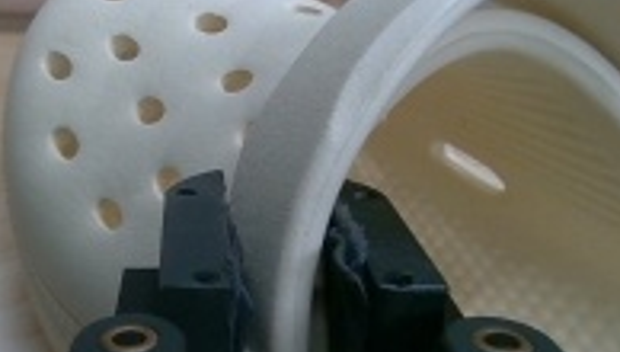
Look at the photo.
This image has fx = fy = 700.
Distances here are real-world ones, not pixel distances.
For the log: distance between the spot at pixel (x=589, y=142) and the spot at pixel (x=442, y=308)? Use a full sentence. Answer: The distance from the spot at pixel (x=589, y=142) to the spot at pixel (x=442, y=308) is 8.9 cm.
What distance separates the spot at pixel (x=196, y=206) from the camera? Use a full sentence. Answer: The estimated depth of the spot at pixel (x=196, y=206) from the camera is 9.9 cm.
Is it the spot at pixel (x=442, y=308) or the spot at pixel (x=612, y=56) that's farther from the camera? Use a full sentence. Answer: Between the spot at pixel (x=612, y=56) and the spot at pixel (x=442, y=308), the one that lies farther from the camera is the spot at pixel (x=612, y=56).
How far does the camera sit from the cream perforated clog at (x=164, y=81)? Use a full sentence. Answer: The distance between the lens and the cream perforated clog at (x=164, y=81) is 15.7 cm.
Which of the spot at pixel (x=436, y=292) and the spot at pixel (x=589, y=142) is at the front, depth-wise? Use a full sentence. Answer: For the spot at pixel (x=436, y=292) versus the spot at pixel (x=589, y=142), closer to the camera is the spot at pixel (x=436, y=292).
